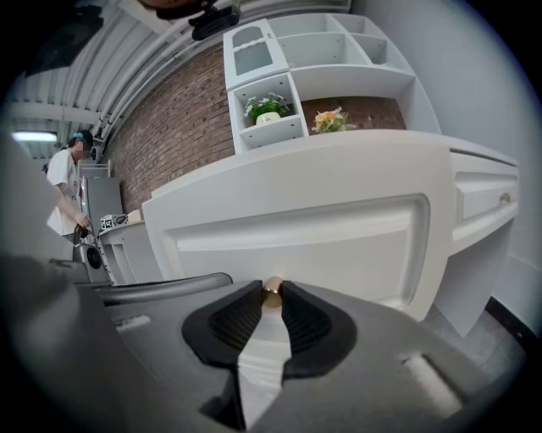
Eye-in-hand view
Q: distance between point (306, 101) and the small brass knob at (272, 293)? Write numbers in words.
Nine hundred eighty-one millimetres.
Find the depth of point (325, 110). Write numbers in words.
Six hundred twenty-three millimetres.
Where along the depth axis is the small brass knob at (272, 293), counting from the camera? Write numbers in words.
One hundred millimetres.
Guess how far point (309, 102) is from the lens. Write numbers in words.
Six hundred twenty-five millimetres.
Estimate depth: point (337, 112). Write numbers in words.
Four hundred nine millimetres.
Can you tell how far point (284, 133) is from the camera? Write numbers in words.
Five hundred eighteen millimetres.
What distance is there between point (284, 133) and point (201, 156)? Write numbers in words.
Six hundred eighty-six millimetres.
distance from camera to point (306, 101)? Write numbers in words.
Six hundred twenty-five millimetres.
